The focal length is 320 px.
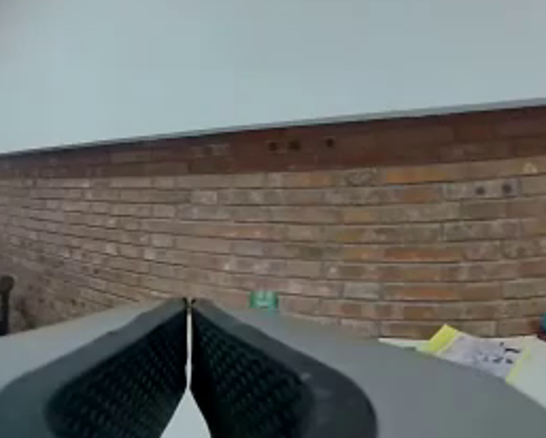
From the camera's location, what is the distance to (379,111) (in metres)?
0.864

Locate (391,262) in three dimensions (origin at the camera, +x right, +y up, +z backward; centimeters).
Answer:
(36.5, -13.8, -101.9)

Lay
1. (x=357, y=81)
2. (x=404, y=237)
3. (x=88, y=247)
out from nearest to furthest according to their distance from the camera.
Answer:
(x=357, y=81), (x=404, y=237), (x=88, y=247)

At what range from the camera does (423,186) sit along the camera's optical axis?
979mm

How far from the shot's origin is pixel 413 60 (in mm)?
827

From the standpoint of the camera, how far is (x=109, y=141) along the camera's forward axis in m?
1.145

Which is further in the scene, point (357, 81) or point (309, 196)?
point (309, 196)

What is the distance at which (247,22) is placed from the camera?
3.085ft

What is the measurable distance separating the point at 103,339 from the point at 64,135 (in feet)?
4.809

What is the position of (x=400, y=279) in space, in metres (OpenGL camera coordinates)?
(0.390, -0.190, -1.014)

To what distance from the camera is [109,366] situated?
0.227 ft

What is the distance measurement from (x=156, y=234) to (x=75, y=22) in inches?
44.10

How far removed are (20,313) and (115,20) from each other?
174.1cm

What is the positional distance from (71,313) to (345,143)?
4.800 ft

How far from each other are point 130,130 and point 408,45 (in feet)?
3.223

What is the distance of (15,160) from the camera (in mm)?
1519

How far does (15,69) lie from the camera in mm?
1302

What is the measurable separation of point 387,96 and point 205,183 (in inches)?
27.16

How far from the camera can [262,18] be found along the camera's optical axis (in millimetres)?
926

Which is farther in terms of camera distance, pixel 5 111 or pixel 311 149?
pixel 5 111

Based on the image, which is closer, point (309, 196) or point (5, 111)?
point (309, 196)

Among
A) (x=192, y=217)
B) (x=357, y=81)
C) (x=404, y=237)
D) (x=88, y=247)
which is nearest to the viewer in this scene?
(x=357, y=81)

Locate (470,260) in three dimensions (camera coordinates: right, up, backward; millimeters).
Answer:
(592, -139, -956)
